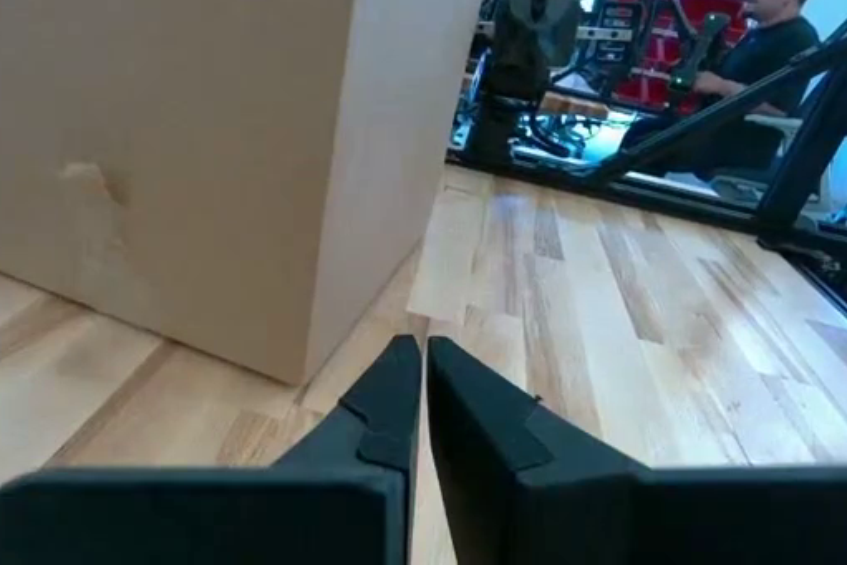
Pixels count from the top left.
Can you confirm the jaws are lined up with the cardboard near (183, 120) to within 5 centimeters?
(A) Yes
(B) No
(B) No
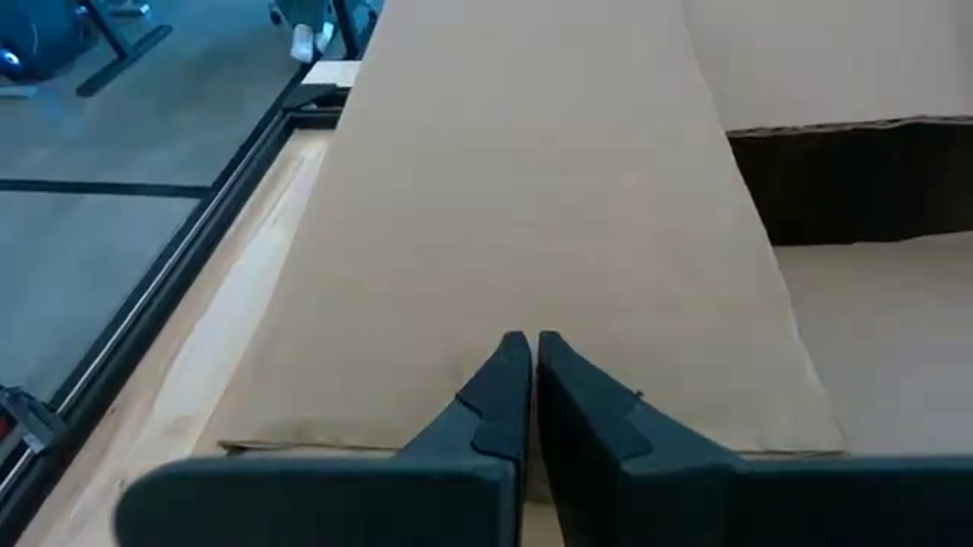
Can you confirm the jaws are lined up with the cardboard near (532, 205) to within 1 centimeter?
(A) No
(B) Yes
(A) No
